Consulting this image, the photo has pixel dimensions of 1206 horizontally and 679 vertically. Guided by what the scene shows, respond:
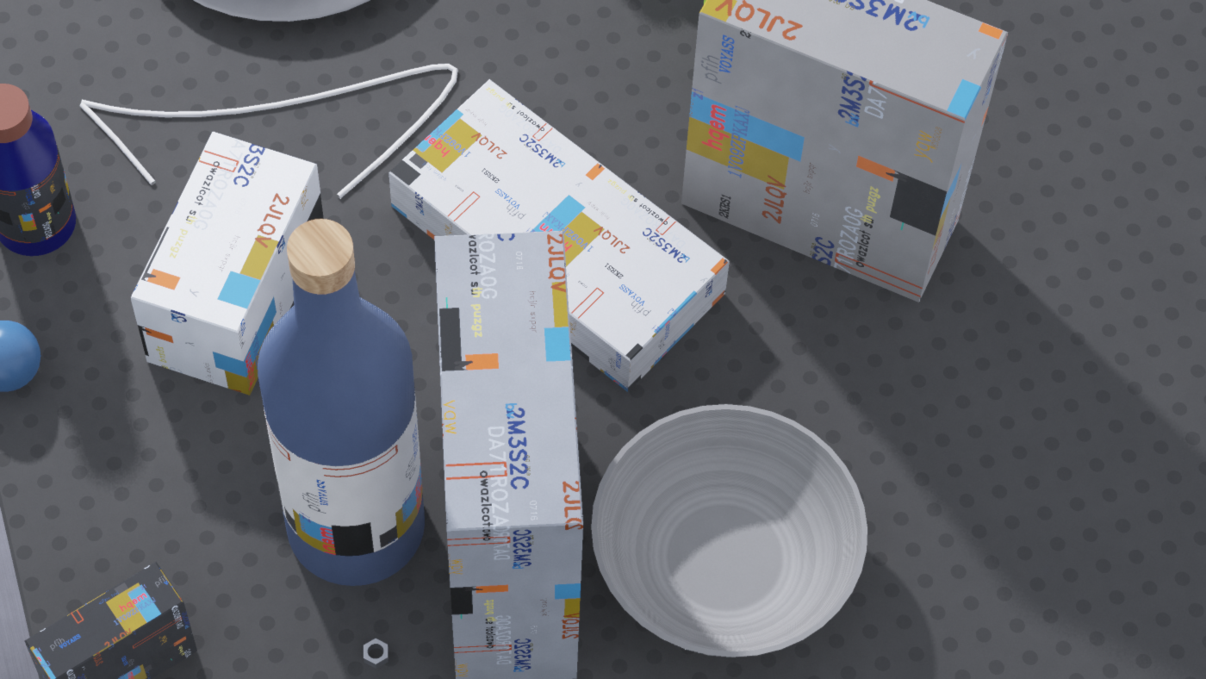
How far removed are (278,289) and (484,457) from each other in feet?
0.89

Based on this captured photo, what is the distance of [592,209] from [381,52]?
0.19 metres

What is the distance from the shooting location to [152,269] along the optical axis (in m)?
1.52

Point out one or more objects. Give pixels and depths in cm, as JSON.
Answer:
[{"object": "bottle", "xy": [341, 418], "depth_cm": 135.2}, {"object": "box", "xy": [225, 262], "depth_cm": 152.8}]

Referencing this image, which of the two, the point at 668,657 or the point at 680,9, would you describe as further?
the point at 680,9

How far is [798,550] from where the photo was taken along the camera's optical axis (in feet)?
5.03

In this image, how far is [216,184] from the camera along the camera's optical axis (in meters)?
1.55

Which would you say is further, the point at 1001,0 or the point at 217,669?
the point at 1001,0

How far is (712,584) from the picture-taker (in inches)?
59.95

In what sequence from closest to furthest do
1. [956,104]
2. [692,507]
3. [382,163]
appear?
[956,104]
[692,507]
[382,163]

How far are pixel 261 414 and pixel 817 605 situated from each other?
32.9 centimetres

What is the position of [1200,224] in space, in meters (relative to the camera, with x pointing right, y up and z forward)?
(0.350, 0.067, 1.643)

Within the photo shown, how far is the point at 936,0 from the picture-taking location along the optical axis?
1.71 m

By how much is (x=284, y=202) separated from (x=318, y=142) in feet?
0.38

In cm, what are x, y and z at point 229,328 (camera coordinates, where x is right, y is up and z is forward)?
(-20.1, 0.6, 150.9)

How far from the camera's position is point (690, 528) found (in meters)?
1.54

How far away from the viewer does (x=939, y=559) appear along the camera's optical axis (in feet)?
5.04

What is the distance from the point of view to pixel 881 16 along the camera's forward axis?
1.47 m
